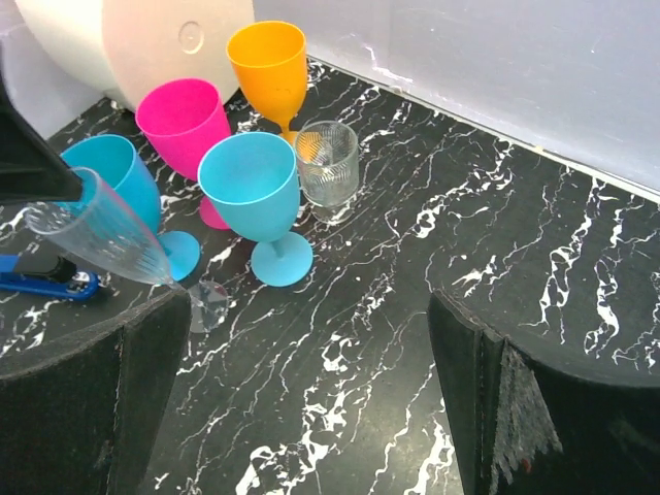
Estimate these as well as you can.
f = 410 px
The approach depth from the fingertips to the blue cup located at (x=249, y=174) is about 232mm.
The along-axis distance from the fingertips to the pink cup located at (x=182, y=118) works out to 312mm.
Taken left-right from the claw, the pink cup located at (x=182, y=118) is located 148mm left.
In the left-right direction, the blue cup located at (x=249, y=174) is displaced from the claw by 68mm left.
